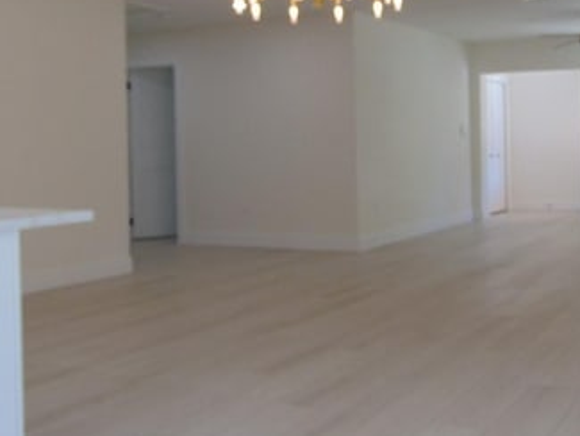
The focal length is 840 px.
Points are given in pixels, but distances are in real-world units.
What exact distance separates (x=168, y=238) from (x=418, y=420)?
6.93 metres

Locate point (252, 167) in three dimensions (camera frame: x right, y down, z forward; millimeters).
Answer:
(-394, -541, 8892)

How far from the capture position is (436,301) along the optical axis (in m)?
5.74

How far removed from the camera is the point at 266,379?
3.94m

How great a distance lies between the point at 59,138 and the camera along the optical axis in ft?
21.9

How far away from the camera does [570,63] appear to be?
1048 centimetres

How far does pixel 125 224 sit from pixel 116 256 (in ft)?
0.95

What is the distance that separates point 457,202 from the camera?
10855mm

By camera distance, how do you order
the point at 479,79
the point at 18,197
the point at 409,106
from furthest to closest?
the point at 479,79
the point at 409,106
the point at 18,197

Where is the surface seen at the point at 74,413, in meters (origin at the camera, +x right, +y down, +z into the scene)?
(-0.87, 0.78, 3.50)

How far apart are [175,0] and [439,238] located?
389cm

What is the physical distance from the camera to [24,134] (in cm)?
636

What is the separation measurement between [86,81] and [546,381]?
4597mm

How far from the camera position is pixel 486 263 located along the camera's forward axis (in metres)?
7.38

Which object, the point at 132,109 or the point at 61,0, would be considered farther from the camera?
the point at 132,109

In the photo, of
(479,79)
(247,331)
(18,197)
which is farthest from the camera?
(479,79)

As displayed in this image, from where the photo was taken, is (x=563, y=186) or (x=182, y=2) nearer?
(x=182, y=2)

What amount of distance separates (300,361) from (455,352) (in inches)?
31.4

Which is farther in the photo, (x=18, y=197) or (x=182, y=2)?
(x=182, y=2)

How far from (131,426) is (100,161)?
4073 mm

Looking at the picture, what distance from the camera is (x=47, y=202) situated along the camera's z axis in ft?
21.7

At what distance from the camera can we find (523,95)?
499 inches

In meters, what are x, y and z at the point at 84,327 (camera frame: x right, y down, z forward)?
(-1.21, 0.64, 5.11)
